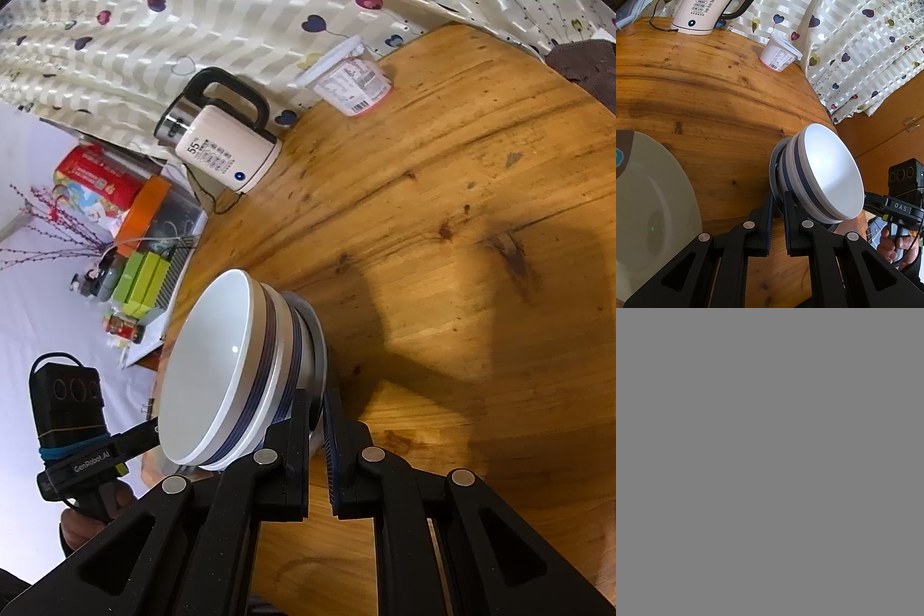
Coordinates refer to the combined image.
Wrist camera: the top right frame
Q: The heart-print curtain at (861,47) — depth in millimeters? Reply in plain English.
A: The photo places the heart-print curtain at (861,47) at a depth of 544 mm.
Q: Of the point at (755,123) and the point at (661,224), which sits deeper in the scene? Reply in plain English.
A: As for the point at (755,123) and the point at (661,224), the farther away is the point at (755,123).
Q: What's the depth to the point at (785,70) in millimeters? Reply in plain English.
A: The camera is separated from the point at (785,70) by 454 mm.
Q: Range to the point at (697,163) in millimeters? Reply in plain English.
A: Measured from the camera, the point at (697,163) is 148 mm away.
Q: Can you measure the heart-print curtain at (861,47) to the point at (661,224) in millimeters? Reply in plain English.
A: From the heart-print curtain at (861,47) to the point at (661,224) it is 1016 mm.
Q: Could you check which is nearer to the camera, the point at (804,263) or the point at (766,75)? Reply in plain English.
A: The nearer to the camera, of the point at (804,263) and the point at (766,75), is the point at (804,263).
